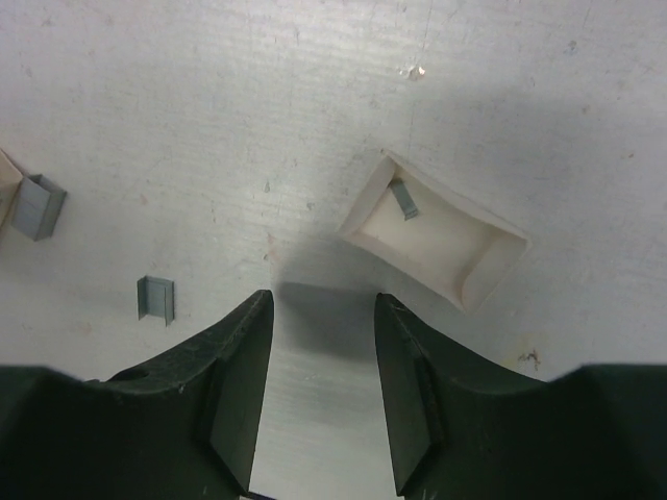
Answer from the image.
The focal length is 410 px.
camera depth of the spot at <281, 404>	6.9 in
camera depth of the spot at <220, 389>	3.0 in
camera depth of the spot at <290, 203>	5.7 in
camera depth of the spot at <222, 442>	3.1 in
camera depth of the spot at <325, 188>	5.6 in
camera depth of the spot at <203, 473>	2.7 in
